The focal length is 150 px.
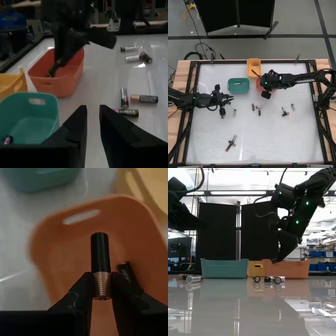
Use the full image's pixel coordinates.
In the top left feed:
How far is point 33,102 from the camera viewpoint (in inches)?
10.74

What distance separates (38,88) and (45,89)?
0.055 feet

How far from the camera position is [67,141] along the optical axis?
0.190 ft

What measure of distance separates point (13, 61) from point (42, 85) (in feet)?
0.866

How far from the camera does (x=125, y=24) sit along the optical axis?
597 millimetres

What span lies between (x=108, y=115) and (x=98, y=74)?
32.0 cm

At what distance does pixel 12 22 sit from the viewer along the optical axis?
2.965 m

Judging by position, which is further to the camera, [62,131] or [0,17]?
[0,17]

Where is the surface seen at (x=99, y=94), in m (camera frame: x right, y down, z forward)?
(0.034, 0.022, 0.337)

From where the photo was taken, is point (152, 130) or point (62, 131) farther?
point (152, 130)

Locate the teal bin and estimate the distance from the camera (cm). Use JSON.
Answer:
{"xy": [28, 114], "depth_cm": 28.7}

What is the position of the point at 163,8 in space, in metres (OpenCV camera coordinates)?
(1.640, -1.566, 3.190)

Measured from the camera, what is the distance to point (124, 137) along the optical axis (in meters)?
0.062

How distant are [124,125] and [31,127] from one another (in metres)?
0.239

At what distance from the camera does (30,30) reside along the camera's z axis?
8.128 ft

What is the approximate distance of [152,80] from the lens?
1.171ft

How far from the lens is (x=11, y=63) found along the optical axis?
49.5 centimetres

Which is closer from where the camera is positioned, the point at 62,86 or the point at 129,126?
the point at 129,126
